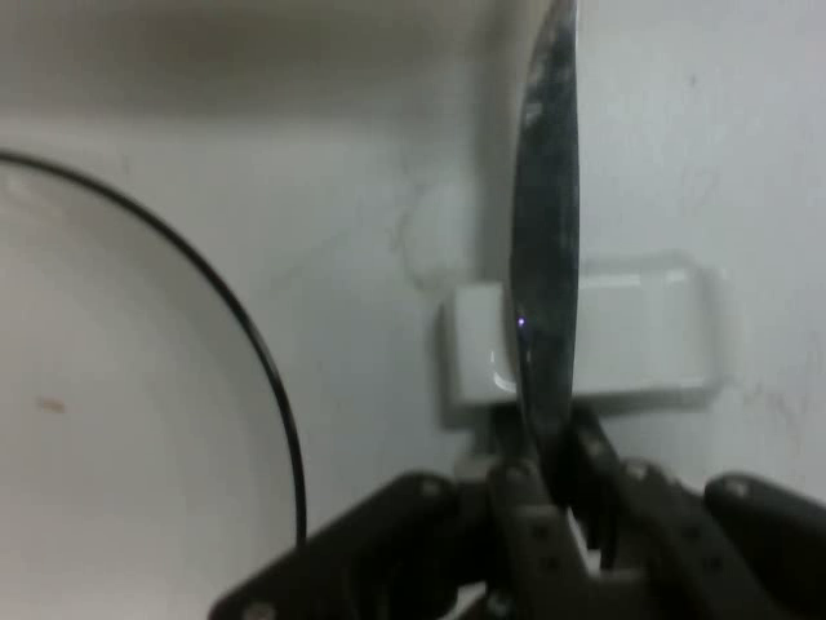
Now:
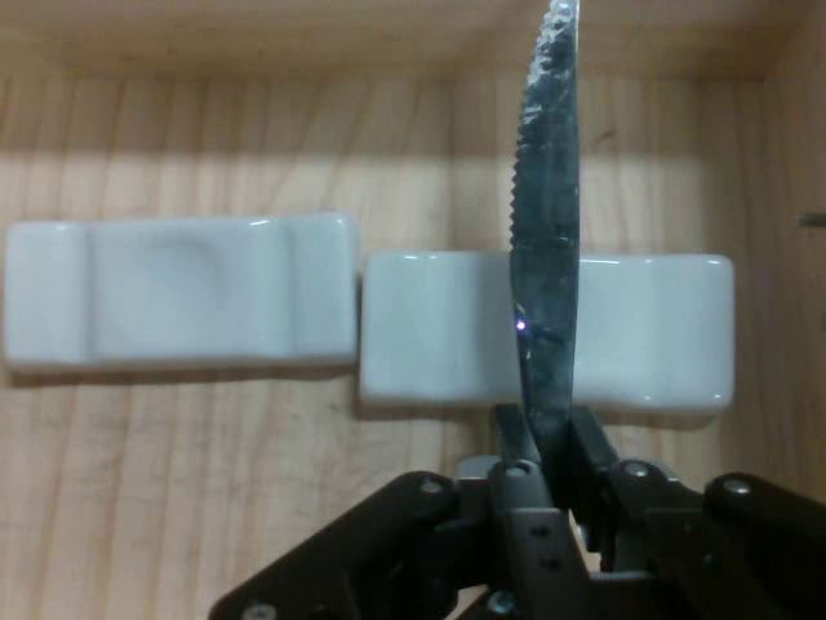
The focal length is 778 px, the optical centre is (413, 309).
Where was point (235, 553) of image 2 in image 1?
out of view
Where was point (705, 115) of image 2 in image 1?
out of view
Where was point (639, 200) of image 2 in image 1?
out of view
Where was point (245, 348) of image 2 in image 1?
out of view
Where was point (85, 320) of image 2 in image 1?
out of view
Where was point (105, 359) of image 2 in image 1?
out of view
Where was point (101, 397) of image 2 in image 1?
out of view
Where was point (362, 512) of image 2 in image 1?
on the gripper
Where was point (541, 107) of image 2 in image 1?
moved
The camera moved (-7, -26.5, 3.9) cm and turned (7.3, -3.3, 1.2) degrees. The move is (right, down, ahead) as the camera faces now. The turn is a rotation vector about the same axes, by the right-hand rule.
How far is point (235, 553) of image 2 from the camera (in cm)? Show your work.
Same point in image 1: out of view, so can't triangulate
Depth by eye ~ 22.3 cm
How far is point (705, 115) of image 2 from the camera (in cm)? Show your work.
Same point in image 1: out of view, so can't triangulate
Depth by eye ~ 24.8 cm
